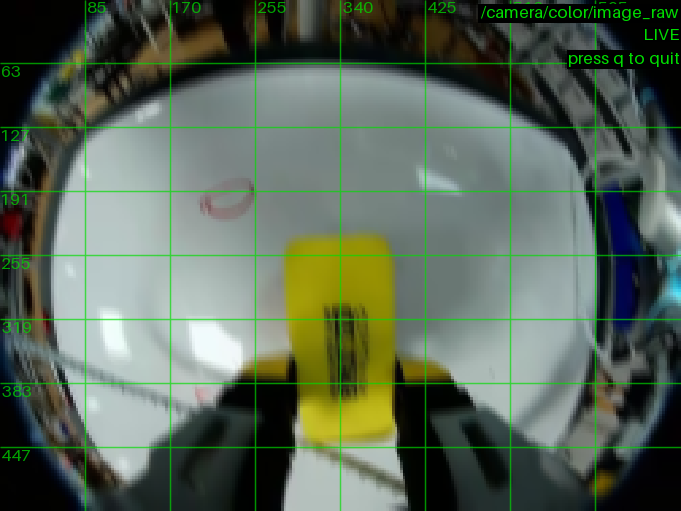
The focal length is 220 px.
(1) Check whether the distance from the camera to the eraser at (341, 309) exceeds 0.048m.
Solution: Yes
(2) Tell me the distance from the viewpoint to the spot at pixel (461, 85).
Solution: 0.183m
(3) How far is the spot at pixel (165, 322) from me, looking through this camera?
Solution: 0.128m
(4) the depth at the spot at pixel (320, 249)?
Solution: 0.094m
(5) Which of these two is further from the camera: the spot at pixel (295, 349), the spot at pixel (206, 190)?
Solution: The spot at pixel (206, 190)
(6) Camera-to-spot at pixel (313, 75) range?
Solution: 0.162m
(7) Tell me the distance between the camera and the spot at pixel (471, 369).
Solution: 0.150m
